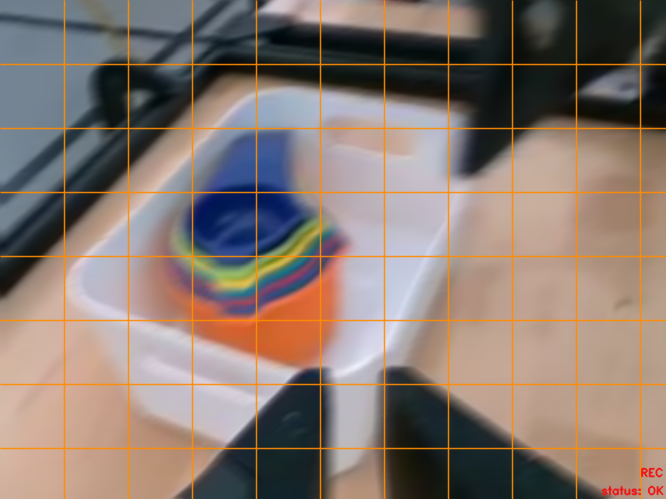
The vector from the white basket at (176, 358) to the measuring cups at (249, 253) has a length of 6 cm.
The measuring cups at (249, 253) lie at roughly 30 cm from the camera.
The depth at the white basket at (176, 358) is 27 cm.
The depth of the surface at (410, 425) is 8 cm.
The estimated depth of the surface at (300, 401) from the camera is 9 cm.
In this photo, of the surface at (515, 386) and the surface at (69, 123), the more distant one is the surface at (69, 123).
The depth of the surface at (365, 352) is 36 cm.
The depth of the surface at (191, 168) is 36 cm.
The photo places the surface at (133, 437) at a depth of 32 cm.
